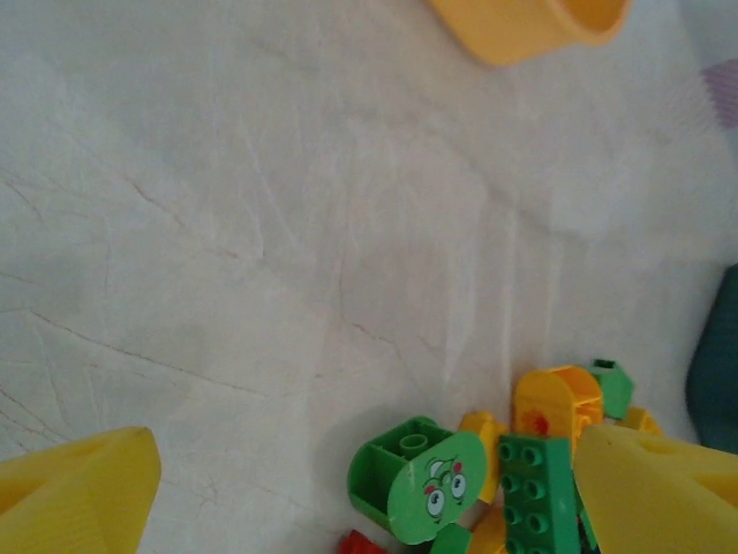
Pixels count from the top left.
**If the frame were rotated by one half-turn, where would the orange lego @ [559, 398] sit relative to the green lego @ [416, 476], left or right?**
left

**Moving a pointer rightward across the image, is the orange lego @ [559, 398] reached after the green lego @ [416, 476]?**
yes

